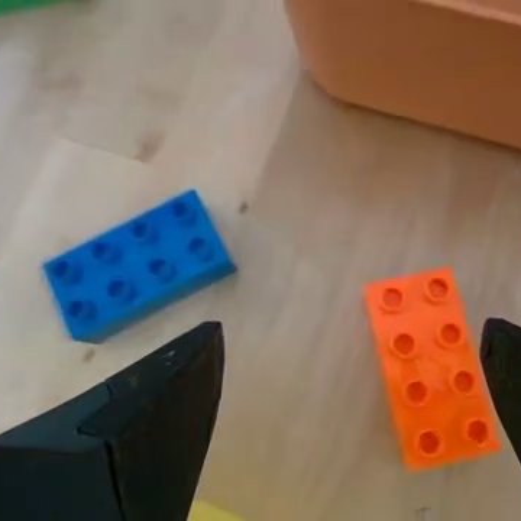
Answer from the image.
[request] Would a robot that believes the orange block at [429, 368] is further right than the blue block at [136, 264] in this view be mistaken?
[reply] No.
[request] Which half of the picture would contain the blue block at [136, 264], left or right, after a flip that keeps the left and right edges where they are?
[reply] Left.
